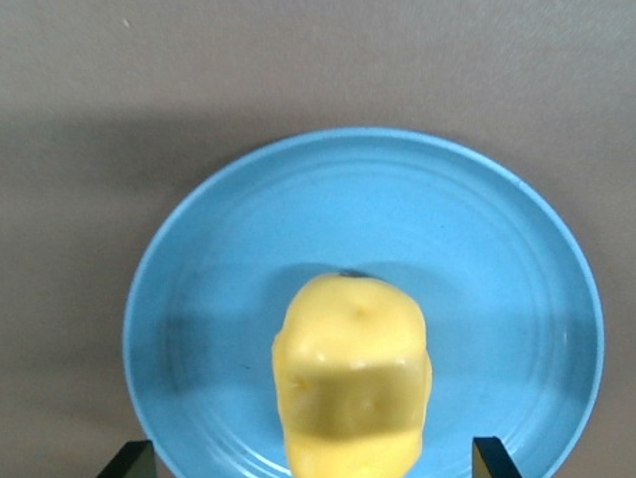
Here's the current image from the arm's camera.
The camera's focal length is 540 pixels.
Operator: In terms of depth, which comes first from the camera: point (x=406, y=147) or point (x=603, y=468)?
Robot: point (x=406, y=147)
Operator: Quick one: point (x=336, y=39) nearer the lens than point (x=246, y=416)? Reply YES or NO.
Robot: YES
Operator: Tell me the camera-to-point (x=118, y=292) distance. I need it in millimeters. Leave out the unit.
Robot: 247
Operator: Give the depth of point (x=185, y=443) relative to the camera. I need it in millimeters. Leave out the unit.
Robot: 254
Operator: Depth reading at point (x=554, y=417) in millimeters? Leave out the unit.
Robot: 228
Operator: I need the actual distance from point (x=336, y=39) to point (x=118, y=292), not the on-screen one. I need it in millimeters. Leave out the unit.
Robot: 145
